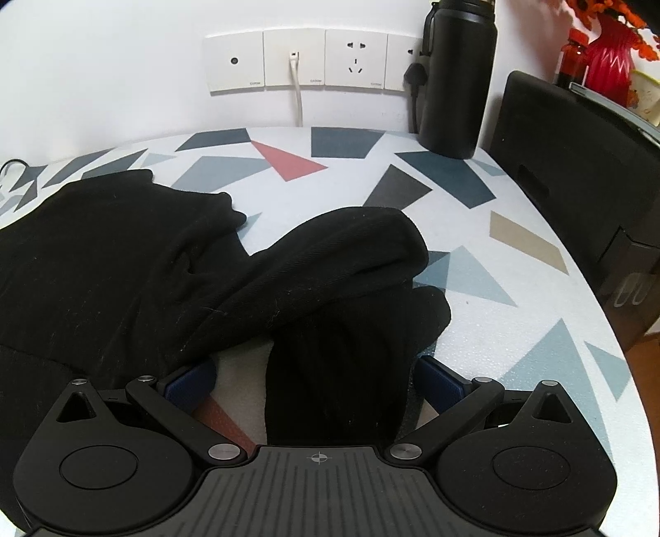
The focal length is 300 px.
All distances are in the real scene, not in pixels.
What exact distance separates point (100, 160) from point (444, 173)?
0.45 metres

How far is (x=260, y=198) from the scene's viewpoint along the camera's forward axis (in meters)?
0.24

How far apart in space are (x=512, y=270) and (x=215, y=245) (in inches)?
8.03

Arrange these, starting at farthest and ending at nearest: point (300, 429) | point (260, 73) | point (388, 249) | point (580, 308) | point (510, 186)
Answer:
point (260, 73) > point (510, 186) > point (580, 308) > point (388, 249) > point (300, 429)

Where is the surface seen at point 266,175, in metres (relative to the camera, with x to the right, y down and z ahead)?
(-0.044, -0.104, 0.268)

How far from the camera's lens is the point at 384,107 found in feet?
1.16

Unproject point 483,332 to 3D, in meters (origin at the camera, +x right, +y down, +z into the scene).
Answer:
(0.094, 0.024, 0.152)

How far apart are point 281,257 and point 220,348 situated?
47 mm

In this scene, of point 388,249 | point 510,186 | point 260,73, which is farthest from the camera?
point 260,73

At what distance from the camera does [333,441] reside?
95mm

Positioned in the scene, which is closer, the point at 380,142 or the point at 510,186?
the point at 510,186

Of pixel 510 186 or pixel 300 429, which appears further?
pixel 510 186

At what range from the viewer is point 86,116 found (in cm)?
33.6

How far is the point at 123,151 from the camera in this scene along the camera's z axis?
0.35m

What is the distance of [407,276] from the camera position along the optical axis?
0.14 meters

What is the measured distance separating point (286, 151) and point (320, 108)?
4.35 inches

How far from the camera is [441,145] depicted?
0.31 metres

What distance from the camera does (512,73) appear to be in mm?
258

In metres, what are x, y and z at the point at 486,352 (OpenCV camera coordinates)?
(0.091, 0.034, 0.143)

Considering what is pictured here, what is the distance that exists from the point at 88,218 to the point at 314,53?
31.7 cm

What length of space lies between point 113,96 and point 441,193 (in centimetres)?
47.0

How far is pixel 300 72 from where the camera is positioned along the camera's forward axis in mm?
322

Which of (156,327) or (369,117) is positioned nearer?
(156,327)
